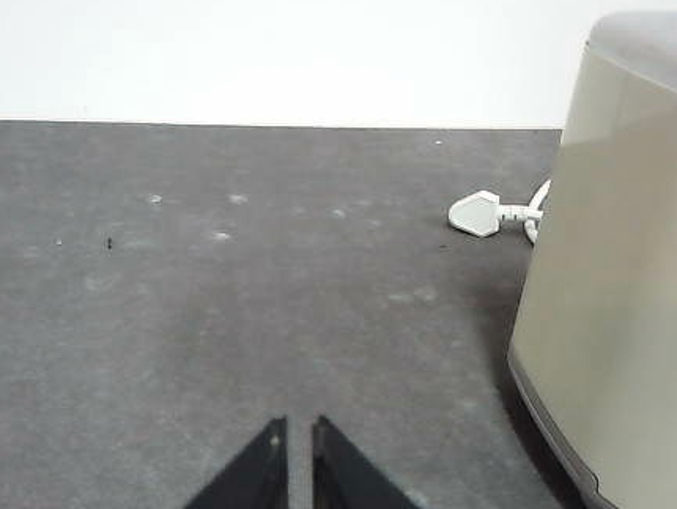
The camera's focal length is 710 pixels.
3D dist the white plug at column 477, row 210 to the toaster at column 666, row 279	305 mm
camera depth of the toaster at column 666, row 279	240 mm
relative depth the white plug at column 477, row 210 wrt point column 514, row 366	192 mm
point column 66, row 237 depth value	480 mm
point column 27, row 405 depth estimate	323 mm
